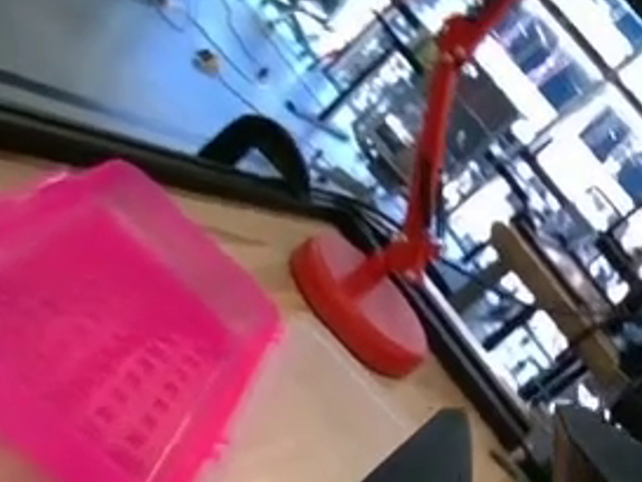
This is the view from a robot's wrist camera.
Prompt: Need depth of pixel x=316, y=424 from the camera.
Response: About 18.4 inches.

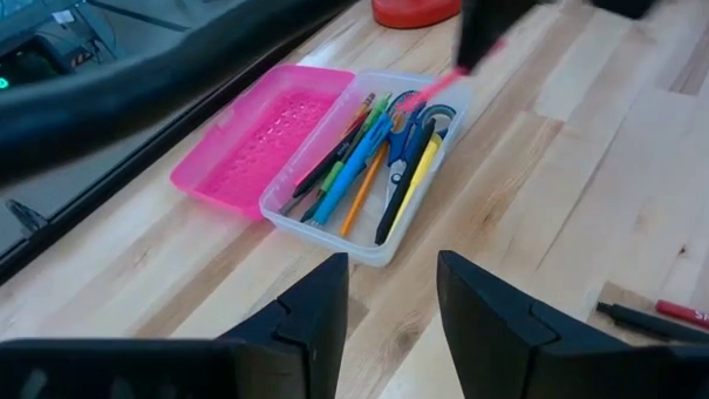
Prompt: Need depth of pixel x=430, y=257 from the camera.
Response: About 12.3 inches.

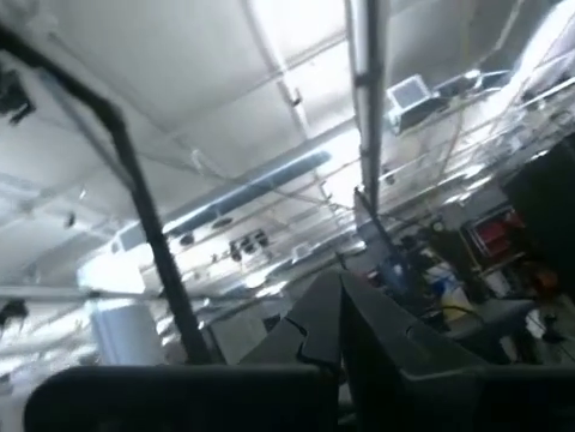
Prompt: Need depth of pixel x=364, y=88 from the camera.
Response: About 113.0 inches.

